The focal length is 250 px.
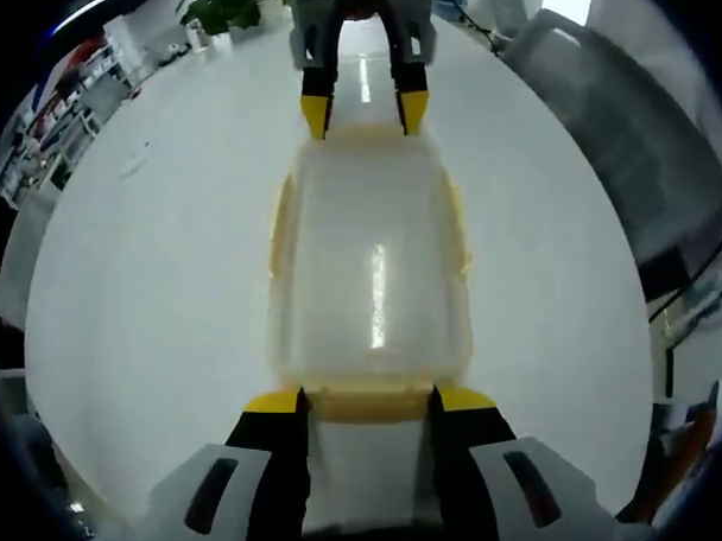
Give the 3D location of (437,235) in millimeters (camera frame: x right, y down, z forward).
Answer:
(48, -22, 151)

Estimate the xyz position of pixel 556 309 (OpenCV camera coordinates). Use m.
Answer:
(0.131, 0.026, 0.131)

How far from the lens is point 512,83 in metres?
0.25

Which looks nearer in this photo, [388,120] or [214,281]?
[214,281]

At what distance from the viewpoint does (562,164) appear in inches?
7.11

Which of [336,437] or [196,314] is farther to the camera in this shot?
[196,314]

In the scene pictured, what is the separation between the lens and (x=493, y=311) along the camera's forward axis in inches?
5.31

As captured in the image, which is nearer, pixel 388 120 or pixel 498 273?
pixel 498 273

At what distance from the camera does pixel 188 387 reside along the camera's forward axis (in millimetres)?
125

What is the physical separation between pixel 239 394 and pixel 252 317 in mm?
49

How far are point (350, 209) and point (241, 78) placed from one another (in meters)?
0.34

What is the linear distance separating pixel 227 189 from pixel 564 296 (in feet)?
0.89

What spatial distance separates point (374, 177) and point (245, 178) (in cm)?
10.7

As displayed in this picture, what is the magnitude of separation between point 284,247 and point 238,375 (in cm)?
8.5

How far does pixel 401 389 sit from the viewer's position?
0.11 metres

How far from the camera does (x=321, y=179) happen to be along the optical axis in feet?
0.57

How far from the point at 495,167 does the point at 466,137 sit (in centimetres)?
4.2

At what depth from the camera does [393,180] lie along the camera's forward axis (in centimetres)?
16.9

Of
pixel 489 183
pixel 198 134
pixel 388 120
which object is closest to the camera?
pixel 489 183

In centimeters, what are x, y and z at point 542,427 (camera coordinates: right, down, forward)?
(11.3, 9.9, 10.4)

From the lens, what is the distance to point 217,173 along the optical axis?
19.1 cm

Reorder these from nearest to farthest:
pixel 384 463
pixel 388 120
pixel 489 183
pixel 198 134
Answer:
pixel 384 463, pixel 489 183, pixel 388 120, pixel 198 134

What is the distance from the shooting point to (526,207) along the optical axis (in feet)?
0.53
